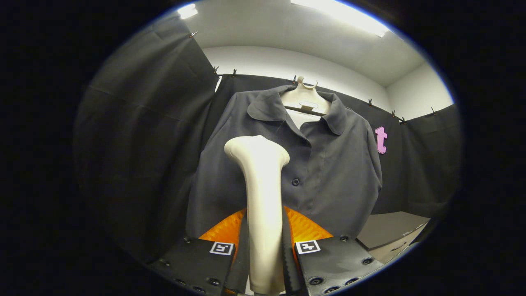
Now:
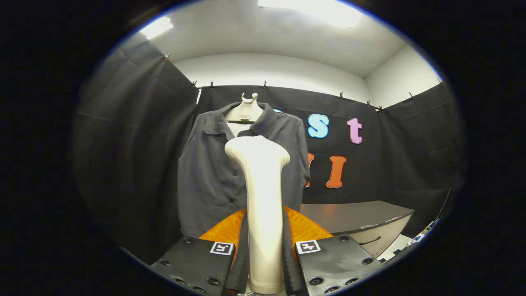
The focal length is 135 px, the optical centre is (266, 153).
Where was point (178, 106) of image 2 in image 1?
[197, 89]
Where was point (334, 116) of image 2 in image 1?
hidden
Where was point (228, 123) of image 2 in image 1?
[286, 109]
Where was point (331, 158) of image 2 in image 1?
hidden
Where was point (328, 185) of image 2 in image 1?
hidden
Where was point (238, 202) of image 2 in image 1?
hidden
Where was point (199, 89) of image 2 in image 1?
[219, 76]
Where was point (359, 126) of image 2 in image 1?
[385, 135]
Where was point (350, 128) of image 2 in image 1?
[377, 137]
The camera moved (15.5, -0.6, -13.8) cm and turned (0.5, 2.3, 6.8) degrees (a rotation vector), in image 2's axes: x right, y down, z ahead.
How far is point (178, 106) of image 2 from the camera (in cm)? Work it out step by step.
In image 1: (197, 89)
Lens distortion: too large to triangulate
Depth: about 100.1 cm
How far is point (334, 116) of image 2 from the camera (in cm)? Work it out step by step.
In image 1: hidden, so can't triangulate
Depth: about 117.5 cm
